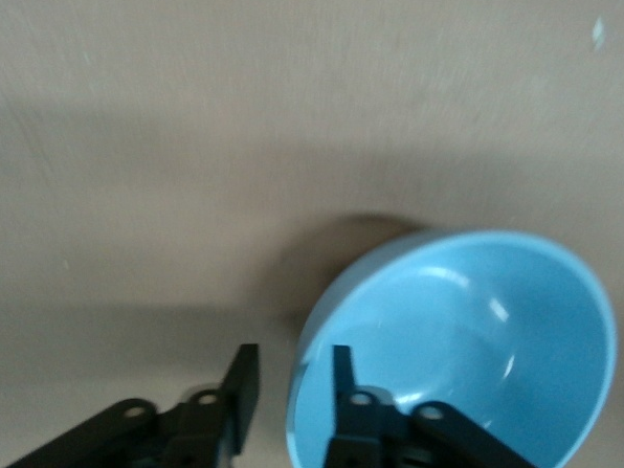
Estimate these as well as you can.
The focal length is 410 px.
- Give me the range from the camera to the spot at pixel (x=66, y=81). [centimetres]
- About 13.9 cm from the camera.
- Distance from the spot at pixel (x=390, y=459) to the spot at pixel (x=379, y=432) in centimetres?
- About 1.3 cm, straight-line.
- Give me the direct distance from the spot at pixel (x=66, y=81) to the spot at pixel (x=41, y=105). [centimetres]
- It comes to 1.2 cm.
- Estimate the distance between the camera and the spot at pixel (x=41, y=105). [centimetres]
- Around 14.0 cm.
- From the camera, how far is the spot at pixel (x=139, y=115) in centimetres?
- Somewhere near 14.7 cm.
